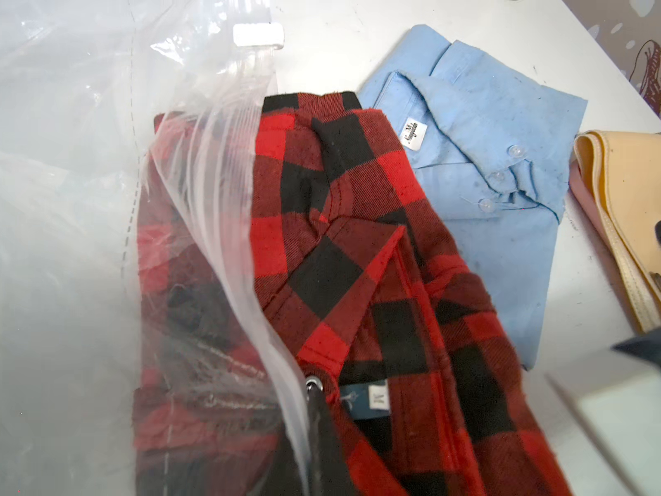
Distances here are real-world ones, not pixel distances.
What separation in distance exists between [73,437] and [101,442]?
0.049ft

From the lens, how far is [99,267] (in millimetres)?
167

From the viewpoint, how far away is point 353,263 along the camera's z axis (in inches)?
5.45

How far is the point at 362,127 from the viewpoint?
17.1 centimetres

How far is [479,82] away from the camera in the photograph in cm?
28.8

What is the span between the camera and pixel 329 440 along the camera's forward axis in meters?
0.072

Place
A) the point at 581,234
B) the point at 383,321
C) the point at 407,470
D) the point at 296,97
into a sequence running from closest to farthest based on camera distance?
the point at 407,470
the point at 383,321
the point at 296,97
the point at 581,234

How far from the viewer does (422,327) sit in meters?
0.133

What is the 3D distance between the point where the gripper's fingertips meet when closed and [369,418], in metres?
0.042

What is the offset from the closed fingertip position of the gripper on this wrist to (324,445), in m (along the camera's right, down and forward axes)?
(0.008, -0.003, -0.025)

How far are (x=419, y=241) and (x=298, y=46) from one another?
23.9cm

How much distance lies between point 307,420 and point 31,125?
10.86 inches

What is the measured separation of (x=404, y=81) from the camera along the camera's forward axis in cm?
27.0

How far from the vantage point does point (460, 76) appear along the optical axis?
29.2 centimetres

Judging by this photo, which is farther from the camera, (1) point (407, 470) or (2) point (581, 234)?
(2) point (581, 234)

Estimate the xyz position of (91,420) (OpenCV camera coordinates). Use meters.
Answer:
(-0.133, 0.090, 0.143)

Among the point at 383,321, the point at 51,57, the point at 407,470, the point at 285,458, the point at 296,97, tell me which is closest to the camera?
the point at 285,458

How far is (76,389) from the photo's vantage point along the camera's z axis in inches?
5.71

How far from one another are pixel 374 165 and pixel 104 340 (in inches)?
7.42

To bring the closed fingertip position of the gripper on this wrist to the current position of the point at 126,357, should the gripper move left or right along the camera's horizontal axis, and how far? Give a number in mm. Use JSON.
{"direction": "left", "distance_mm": 113}

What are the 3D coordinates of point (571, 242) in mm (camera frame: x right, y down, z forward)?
(215, -5, 272)

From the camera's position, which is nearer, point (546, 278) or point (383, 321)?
point (383, 321)

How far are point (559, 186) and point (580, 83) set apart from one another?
8.30 inches

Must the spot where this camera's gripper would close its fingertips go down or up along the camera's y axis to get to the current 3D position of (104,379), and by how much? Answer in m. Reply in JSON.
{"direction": "down", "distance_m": 0.023}

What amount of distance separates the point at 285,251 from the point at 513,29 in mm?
442

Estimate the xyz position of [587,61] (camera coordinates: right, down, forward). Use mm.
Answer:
(331, -227, 391)

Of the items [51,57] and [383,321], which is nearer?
[383,321]
